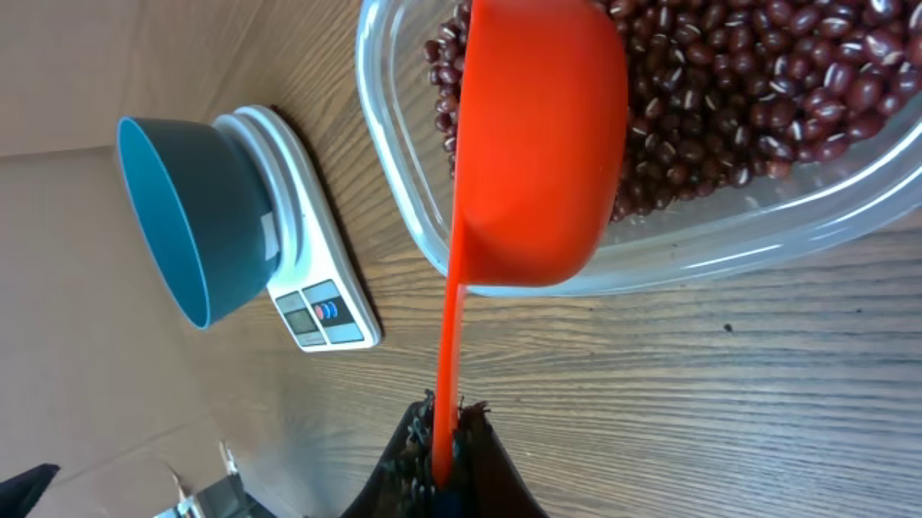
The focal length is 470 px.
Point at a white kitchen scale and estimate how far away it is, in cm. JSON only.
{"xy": [314, 288], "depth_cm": 38.7}
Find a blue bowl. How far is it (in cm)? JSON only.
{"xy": [193, 182], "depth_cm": 30.0}
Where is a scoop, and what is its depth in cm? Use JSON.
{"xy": [542, 117], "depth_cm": 9.1}
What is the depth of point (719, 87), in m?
0.131
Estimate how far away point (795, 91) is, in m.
0.116
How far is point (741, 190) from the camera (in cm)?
13.8
